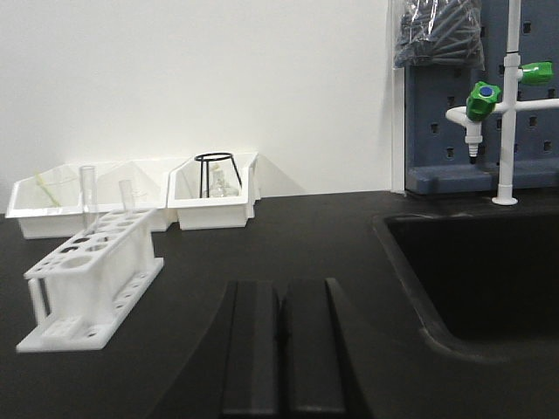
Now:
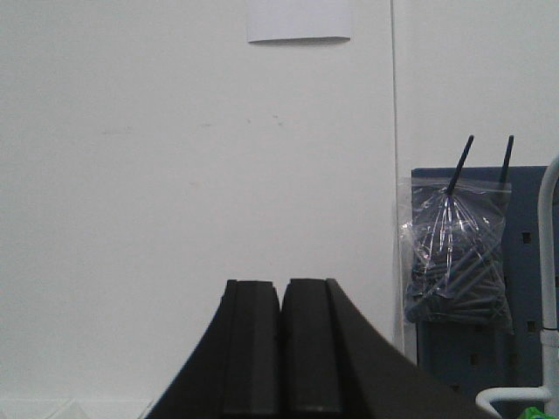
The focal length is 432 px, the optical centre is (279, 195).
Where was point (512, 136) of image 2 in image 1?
out of view
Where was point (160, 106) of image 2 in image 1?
out of view
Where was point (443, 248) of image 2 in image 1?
[429, 0]
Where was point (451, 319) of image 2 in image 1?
[432, 61]
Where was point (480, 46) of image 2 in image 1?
out of view
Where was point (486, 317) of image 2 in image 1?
[463, 57]
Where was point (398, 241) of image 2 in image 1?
[391, 3]
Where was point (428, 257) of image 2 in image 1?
[416, 8]
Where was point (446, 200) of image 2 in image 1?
out of view
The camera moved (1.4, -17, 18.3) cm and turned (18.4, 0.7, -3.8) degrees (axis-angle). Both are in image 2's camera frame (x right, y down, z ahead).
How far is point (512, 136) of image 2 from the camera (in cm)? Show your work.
In image 1: out of view, so can't triangulate
Estimated depth ≈ 83.6 cm
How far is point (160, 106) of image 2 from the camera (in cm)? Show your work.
In image 1: out of view, so can't triangulate
Estimated depth ≈ 87.3 cm
